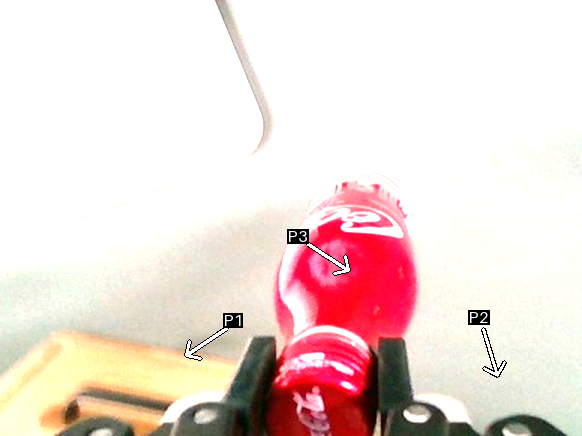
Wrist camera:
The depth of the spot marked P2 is 0.606m.
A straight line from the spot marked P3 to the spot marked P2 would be 0.493m long.
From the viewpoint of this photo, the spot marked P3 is 0.181m away.
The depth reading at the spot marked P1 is 0.640m.
